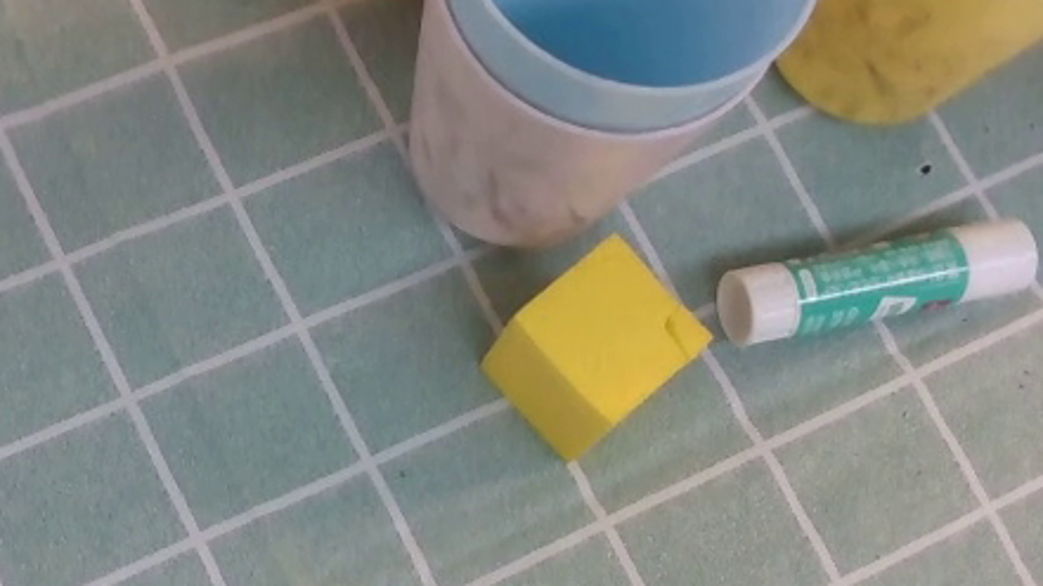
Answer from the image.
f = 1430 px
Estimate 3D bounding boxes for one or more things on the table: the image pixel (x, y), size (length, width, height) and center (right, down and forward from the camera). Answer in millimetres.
yellow cube: [604, 336]; [37, 34, 37]; [15, 17, 358] mm

